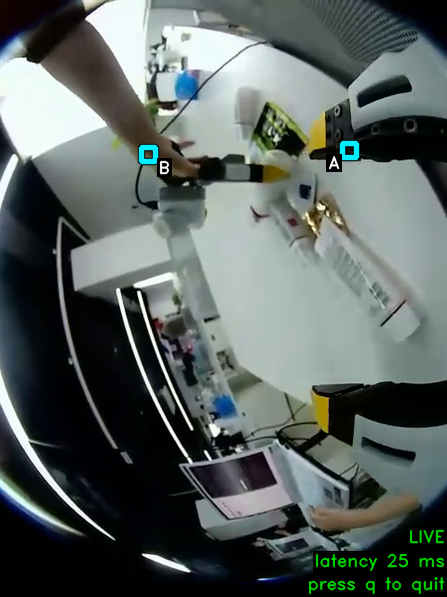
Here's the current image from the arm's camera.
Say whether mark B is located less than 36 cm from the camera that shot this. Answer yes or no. Yes.
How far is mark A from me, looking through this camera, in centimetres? 6
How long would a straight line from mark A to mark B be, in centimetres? 21
